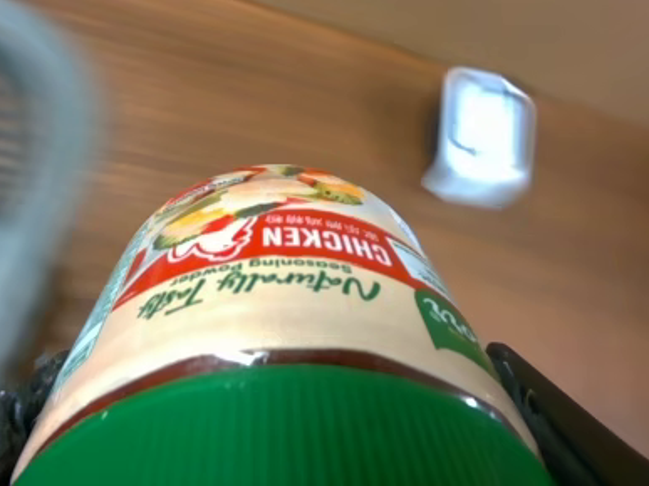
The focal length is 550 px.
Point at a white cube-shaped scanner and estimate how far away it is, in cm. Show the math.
Location: (478, 175)
Endpoints: (471, 203), (498, 76)
Apparent span = √((498 − 471)² + (203 − 76)²) = 130 px
True span ≈ 14.3 cm
Depth = focal length × true span ÷ apparent span = 550 × 14.3 ÷ 130 = 60.5 cm
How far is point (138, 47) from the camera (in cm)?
59.8
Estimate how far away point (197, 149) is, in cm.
56.8
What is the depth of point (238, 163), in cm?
57.4
